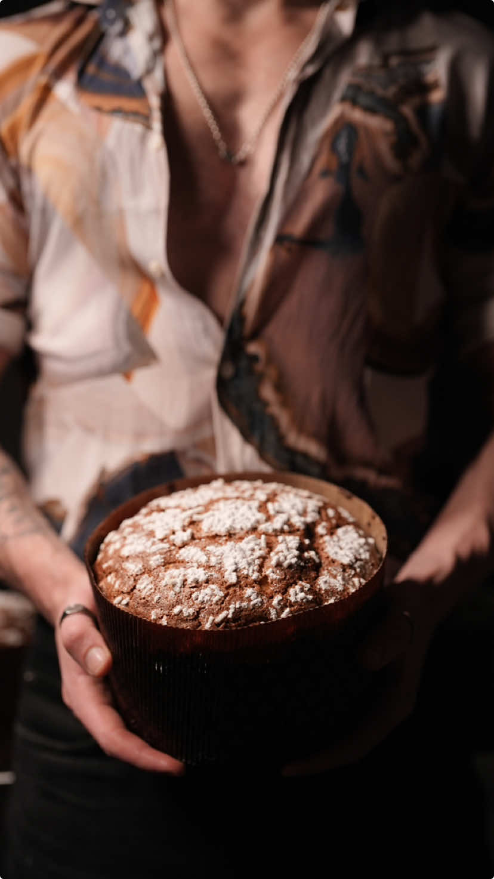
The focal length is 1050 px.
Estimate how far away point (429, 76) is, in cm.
76.6
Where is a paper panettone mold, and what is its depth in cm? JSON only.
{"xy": [239, 611], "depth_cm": 57.4}
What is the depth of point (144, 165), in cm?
74.9
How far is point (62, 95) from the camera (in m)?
0.753
